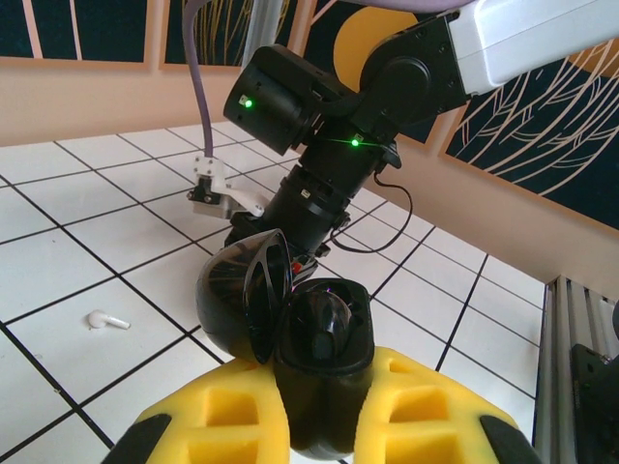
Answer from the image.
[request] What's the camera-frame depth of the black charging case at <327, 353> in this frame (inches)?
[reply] Roughly 2.8 inches from the viewpoint.
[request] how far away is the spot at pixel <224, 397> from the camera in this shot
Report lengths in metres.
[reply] Roughly 0.070 metres from the viewpoint.
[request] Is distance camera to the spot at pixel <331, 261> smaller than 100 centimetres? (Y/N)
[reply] Y
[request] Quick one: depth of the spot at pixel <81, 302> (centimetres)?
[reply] 33.6 centimetres or so.
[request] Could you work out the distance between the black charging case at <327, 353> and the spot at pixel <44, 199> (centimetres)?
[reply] That's roughly 48.5 centimetres.
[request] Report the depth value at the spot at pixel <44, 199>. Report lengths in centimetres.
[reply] Approximately 44.0 centimetres.
